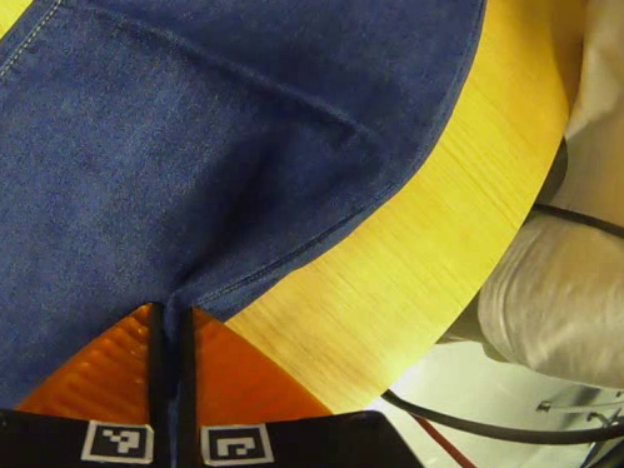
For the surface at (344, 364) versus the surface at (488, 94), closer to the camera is the surface at (344, 364).
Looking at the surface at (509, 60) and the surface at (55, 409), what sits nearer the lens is the surface at (55, 409).
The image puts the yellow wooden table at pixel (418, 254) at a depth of 17.5 centimetres.
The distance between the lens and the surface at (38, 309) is 12.8 centimetres.
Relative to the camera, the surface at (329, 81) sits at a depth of 16.6 centimetres.
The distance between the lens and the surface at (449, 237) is 18.0 centimetres.
